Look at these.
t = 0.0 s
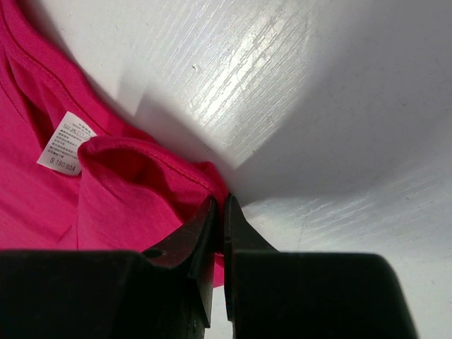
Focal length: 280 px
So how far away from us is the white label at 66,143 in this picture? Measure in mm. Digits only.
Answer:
169
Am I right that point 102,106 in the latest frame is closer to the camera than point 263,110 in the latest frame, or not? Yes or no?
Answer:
no
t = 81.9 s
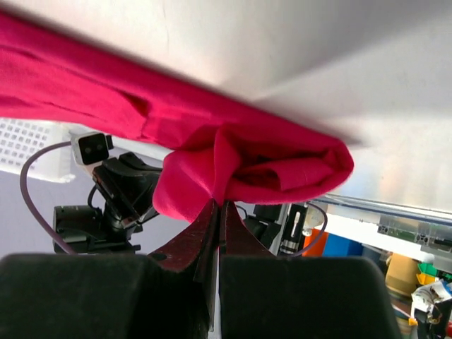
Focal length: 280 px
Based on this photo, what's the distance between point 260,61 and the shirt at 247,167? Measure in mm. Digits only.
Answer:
78
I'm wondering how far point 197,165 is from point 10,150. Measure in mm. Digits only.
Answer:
469
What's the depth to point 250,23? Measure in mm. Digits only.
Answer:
69
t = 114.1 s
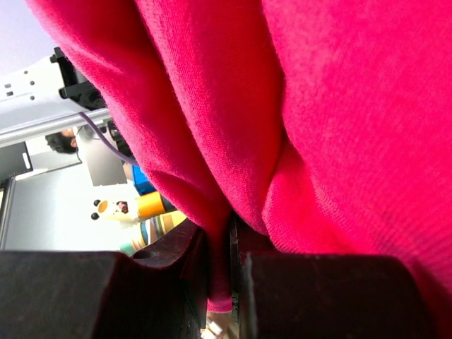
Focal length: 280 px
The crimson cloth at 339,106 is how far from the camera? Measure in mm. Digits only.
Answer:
49
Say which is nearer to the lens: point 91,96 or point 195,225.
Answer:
point 195,225
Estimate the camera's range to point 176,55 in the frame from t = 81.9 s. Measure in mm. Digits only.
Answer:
100
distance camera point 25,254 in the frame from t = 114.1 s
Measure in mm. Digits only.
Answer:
34
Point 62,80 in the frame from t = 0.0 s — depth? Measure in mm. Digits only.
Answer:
142
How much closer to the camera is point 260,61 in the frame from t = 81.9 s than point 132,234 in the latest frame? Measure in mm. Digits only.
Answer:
2564
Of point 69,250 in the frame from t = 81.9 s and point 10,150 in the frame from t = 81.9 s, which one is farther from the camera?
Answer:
point 10,150 in the frame from t = 81.9 s
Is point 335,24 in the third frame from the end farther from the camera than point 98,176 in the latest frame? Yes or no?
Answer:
no
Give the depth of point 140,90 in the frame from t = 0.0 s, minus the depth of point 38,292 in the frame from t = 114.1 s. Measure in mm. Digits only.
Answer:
100
